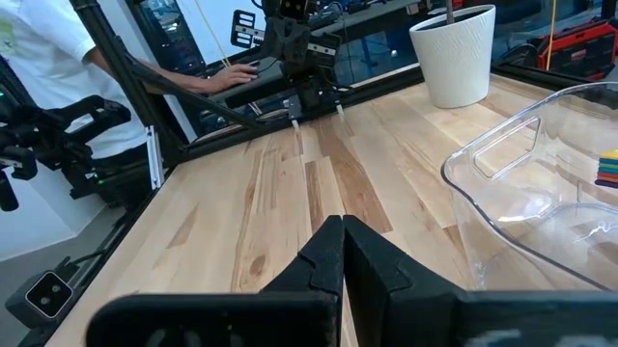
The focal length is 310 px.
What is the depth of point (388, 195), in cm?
38.8
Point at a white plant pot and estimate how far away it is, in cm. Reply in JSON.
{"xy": [451, 46], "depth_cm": 49.3}
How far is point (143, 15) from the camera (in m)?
3.031
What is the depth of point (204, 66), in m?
3.162
